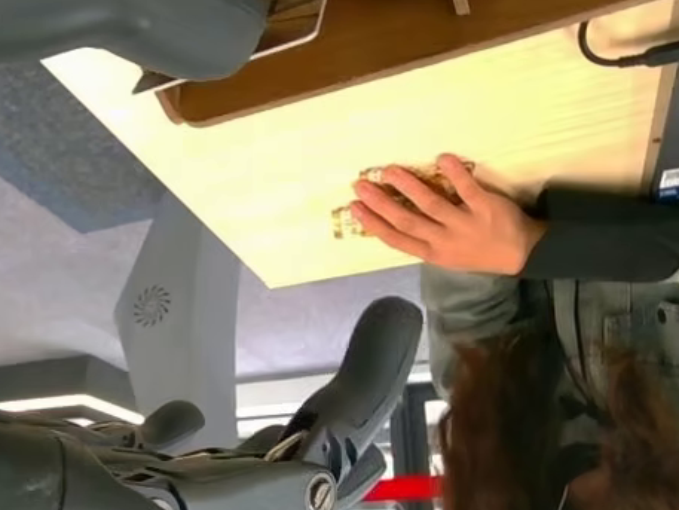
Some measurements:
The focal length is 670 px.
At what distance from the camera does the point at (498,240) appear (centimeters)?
Roughly 55.7 cm from the viewpoint.
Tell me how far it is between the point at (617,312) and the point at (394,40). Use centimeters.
Somewhere around 58.9 cm.
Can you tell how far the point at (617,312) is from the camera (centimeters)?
71.7 cm from the camera.
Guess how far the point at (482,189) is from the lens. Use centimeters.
The point at (482,189) sits about 54.5 cm away.
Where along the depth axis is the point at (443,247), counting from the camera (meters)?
Somewhere near 0.566 m.
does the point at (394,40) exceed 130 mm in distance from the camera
Yes.
